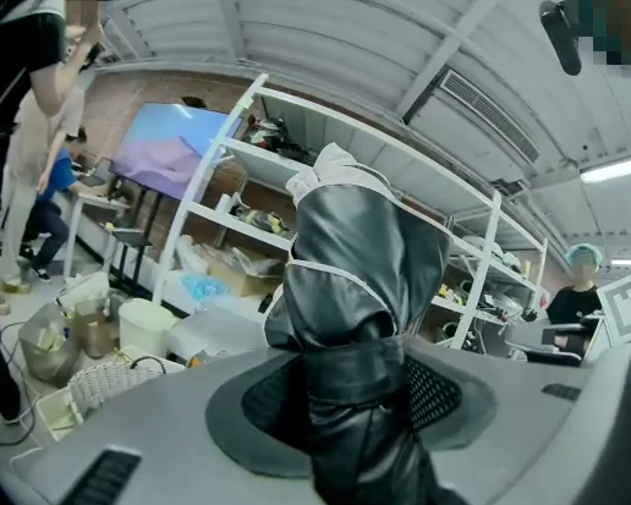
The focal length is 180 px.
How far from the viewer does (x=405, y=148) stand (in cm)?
99.2

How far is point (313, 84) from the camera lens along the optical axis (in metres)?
1.501

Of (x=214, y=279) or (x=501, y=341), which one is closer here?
(x=214, y=279)

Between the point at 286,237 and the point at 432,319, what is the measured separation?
66.16 inches

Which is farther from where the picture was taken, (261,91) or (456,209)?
(456,209)

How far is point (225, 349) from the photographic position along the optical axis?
1.170 meters

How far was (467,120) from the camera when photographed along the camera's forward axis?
42.74 inches

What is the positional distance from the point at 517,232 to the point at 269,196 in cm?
234.0

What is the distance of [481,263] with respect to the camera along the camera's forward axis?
101.9 cm

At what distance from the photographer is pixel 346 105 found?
161.5 cm

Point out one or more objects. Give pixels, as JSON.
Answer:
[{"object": "folded umbrella", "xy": [349, 295]}]

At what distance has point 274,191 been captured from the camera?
1631 mm

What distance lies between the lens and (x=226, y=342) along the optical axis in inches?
48.99

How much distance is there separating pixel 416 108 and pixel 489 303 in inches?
77.37

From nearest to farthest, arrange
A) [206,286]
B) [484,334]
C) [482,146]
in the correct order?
[206,286] → [482,146] → [484,334]

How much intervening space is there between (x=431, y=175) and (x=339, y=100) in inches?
49.88

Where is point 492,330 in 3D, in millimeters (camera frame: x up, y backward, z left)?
(-919, -1429, -1953)

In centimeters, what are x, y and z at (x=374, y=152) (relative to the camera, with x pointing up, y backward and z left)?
(74.1, -120.6, -41.5)
